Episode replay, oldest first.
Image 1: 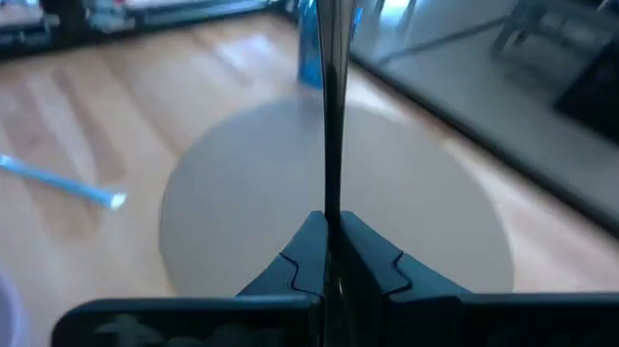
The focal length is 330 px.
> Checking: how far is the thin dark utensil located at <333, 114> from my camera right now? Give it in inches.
3.8
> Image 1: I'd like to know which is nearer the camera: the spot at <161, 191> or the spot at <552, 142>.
spot at <161, 191>
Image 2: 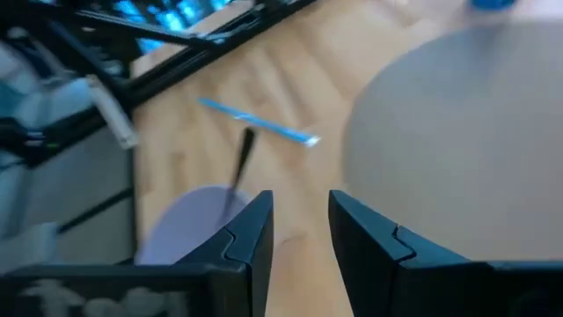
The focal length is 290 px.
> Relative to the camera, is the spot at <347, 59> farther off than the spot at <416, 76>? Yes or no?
Yes
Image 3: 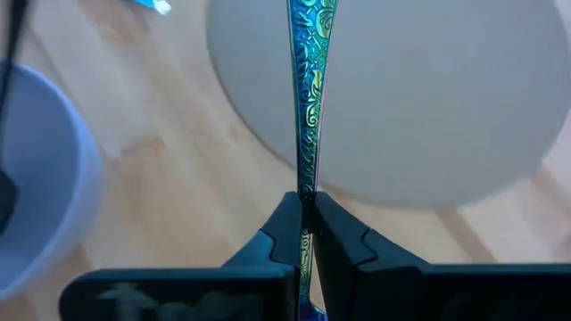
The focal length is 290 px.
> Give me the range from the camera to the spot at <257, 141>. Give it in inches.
9.8
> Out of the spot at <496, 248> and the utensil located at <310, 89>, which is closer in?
utensil located at <310, 89>
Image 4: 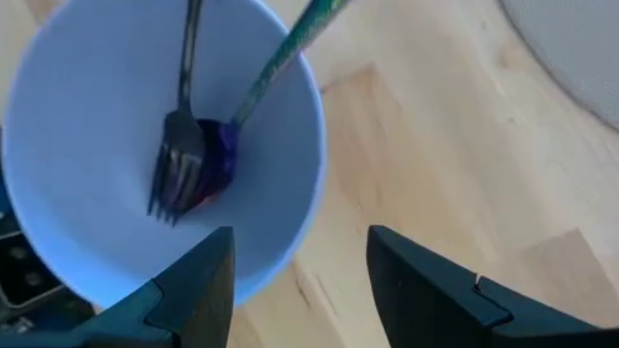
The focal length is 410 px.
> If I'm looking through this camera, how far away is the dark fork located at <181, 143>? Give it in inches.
8.3
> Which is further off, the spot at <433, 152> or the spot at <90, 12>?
spot at <433, 152>
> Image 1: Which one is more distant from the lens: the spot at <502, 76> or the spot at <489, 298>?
spot at <502, 76>
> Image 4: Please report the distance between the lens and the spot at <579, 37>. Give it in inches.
8.1
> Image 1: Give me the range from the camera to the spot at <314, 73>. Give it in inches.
20.0
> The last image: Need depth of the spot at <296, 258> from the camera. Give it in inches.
9.3
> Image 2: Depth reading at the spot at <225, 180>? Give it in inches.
16.8
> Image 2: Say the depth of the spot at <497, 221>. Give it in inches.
10.9
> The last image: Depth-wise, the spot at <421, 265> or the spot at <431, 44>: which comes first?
spot at <421, 265>
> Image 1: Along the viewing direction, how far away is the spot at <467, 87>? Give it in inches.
91.5
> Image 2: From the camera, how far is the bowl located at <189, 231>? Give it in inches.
14.0
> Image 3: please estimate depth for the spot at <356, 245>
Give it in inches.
2.6
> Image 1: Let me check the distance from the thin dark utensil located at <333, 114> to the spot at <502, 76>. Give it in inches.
114.4
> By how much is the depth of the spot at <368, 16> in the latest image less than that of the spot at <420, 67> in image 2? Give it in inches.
7.2
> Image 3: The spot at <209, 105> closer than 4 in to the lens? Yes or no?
No
